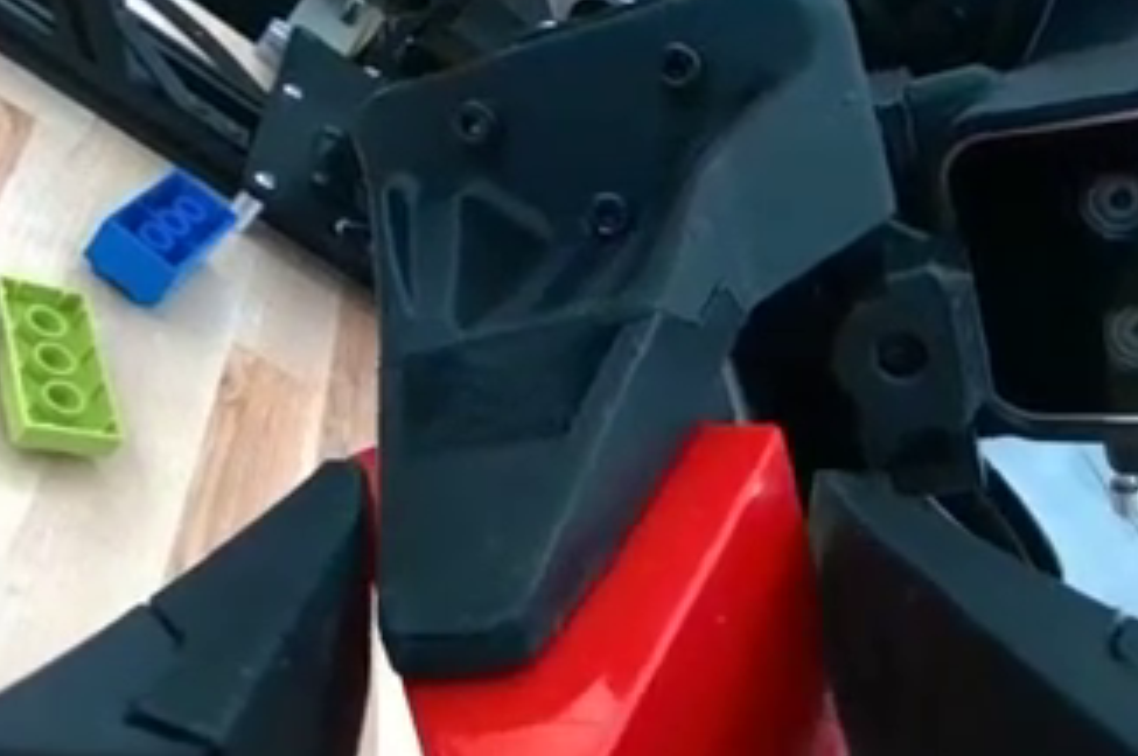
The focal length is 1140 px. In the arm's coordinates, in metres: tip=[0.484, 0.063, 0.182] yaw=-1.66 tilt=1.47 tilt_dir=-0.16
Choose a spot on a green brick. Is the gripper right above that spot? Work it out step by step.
Green brick: pixel (61, 418)
Spot straight below the gripper: (596, 513)
Error right in the image ≈ -0.042 m
Error up in the image ≈ 0.196 m
Image right, in the arm's axes = (cos(yaw), sin(yaw)) = (cos(-1.66), sin(-1.66)) = (-0.089, -0.996)
Image up, in the arm's axes = (-sin(yaw), cos(yaw)) = (0.996, -0.089)
Move = error right × image right + error up × image up = -0.042 × (-0.089, -0.996) + 0.196 × (0.996, -0.089) = (0.199, 0.024) m
Goal = tip + move = (0.484, 0.063) + (0.199, 0.024) = (0.683, 0.087) m
Distance to move = √(0.199² + 0.024²) = 0.200 m
Lined up (within 0.02 m)? 0.200 ≥ 0.02, so no
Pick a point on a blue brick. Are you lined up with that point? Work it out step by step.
Blue brick: pixel (155, 239)
Spot straight below the gripper: (596, 513)
Error right in the image ≈ -0.047 m
Error up in the image ≈ 0.298 m
Image right, in the arm's axes = (cos(yaw), sin(yaw)) = (cos(-1.66), sin(-1.66)) = (-0.089, -0.996)
Image up, in the arm's axes = (-sin(yaw), cos(yaw)) = (0.996, -0.089)
Move = error right × image right + error up × image up = -0.047 × (-0.089, -0.996) + 0.298 × (0.996, -0.089) = (0.301, 0.020) m
Goal = tip + move = (0.484, 0.063) + (0.301, 0.020) = (0.785, 0.083) m
Distance to move = √(0.301² + 0.020²) = 0.302 m
Lined up (within 0.02 m)? 0.302 ≥ 0.02, so no
